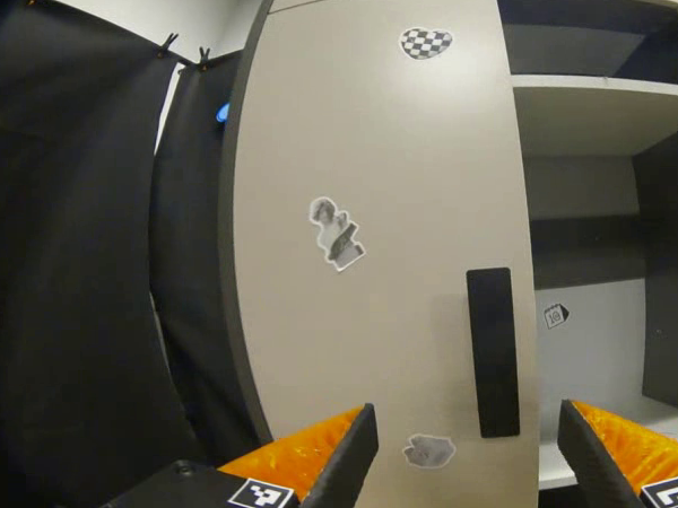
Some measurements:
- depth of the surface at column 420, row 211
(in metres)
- About 0.266m.
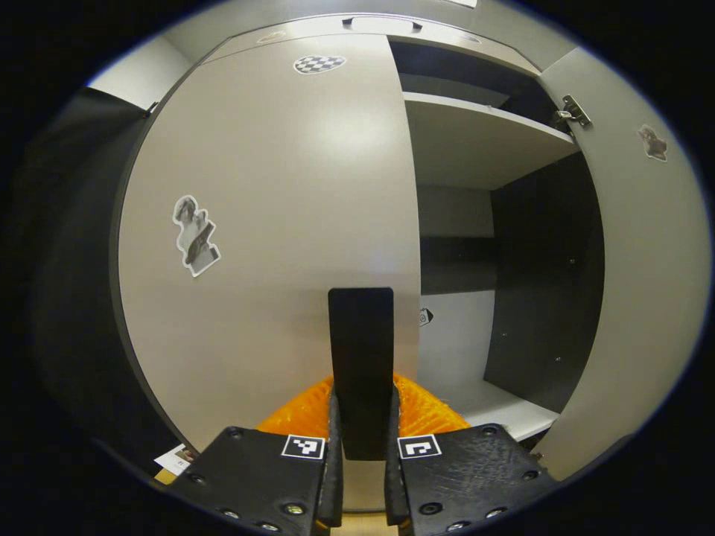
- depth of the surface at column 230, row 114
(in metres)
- About 0.138m.
